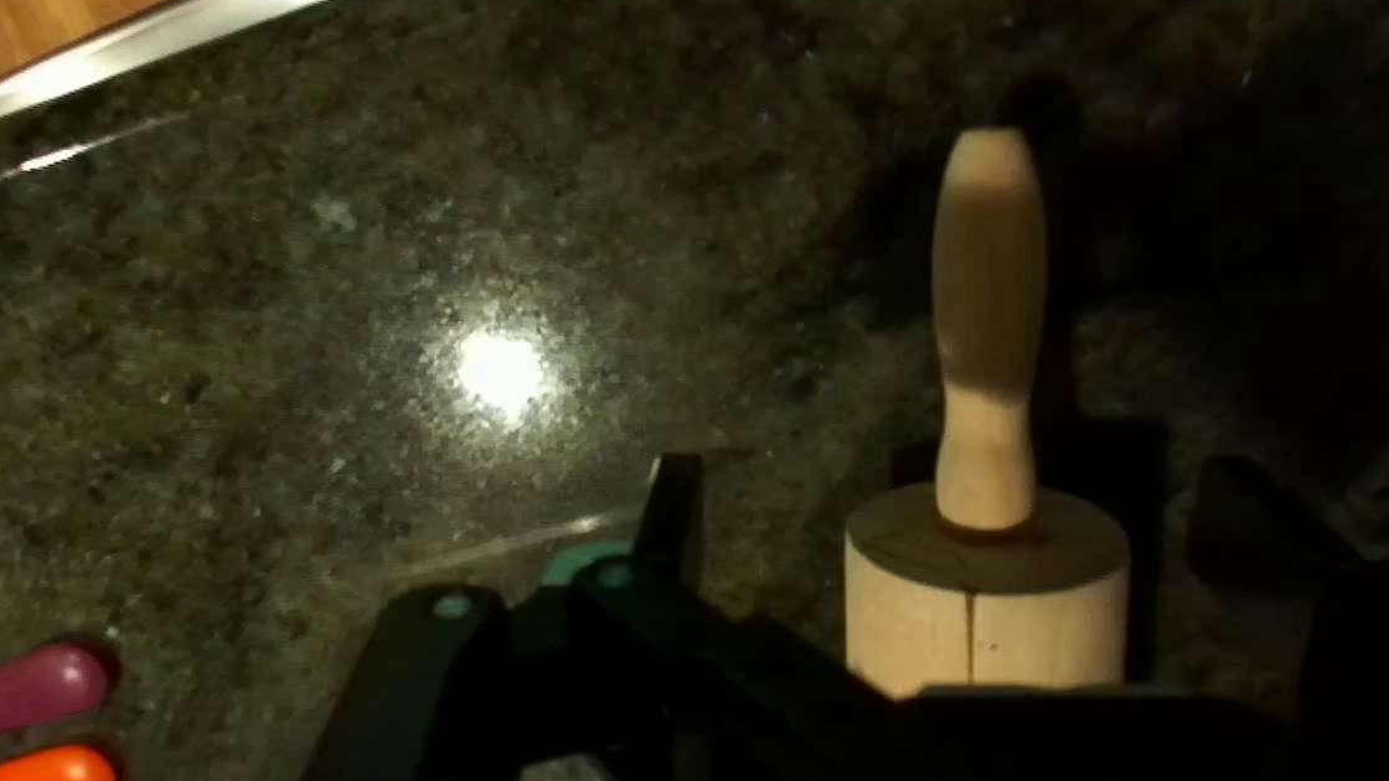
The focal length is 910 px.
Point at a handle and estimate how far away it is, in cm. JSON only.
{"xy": [989, 244], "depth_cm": 19.3}
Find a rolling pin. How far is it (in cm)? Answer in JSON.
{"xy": [1010, 613], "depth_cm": 17.8}
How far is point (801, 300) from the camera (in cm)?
22.8
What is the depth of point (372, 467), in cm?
24.9
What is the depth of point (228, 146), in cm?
22.6
